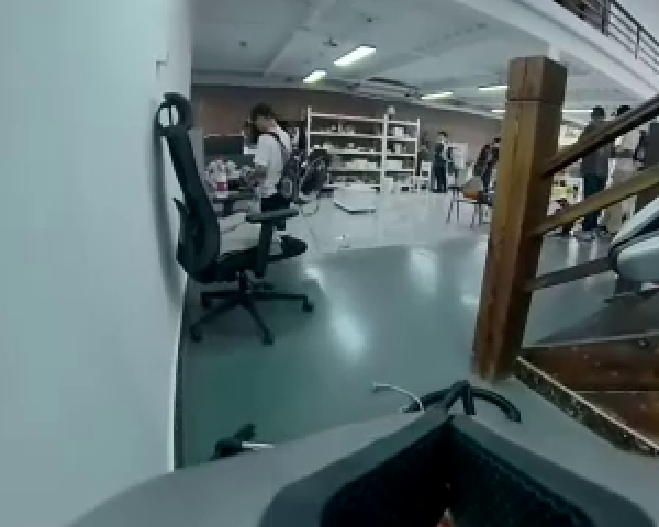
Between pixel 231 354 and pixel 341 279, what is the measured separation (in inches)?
40.27

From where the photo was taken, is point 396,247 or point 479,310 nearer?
point 479,310

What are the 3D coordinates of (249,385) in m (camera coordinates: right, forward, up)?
(-0.347, 1.389, -0.499)

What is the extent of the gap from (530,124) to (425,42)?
4.080 m

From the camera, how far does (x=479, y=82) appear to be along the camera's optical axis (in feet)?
14.393

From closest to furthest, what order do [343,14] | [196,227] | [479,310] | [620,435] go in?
1. [620,435]
2. [479,310]
3. [196,227]
4. [343,14]

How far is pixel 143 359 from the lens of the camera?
98.0 cm

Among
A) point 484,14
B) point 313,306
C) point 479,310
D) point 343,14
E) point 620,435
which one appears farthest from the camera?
point 343,14

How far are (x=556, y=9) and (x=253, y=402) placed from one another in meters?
4.524

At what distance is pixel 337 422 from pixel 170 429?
559 millimetres

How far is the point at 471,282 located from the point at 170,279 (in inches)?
76.14

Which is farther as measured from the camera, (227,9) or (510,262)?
(227,9)

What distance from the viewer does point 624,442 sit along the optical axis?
0.750 metres

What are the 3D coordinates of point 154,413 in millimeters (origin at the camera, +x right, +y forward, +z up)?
(-529, 939, -426)

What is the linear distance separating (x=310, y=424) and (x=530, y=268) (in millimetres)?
991

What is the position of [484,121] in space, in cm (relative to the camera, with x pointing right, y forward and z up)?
(277.2, 543.0, 273.5)

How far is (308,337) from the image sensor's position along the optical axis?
1726mm

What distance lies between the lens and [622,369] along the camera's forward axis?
0.768 meters

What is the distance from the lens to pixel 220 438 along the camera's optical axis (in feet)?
3.691

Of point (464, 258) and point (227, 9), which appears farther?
point (227, 9)

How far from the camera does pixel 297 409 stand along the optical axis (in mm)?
1247

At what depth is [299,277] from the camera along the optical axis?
8.114ft

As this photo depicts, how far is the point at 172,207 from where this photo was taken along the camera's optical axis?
1.882 m
